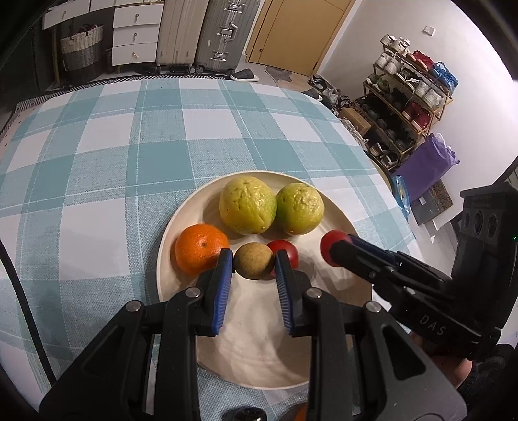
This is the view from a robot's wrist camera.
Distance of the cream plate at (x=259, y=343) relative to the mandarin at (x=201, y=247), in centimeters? 9.1cm
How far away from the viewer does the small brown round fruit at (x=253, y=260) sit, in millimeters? 116mm
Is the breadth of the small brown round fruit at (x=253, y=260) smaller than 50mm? yes
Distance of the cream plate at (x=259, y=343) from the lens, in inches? 5.1in
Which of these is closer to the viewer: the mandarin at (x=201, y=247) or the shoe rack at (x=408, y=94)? the mandarin
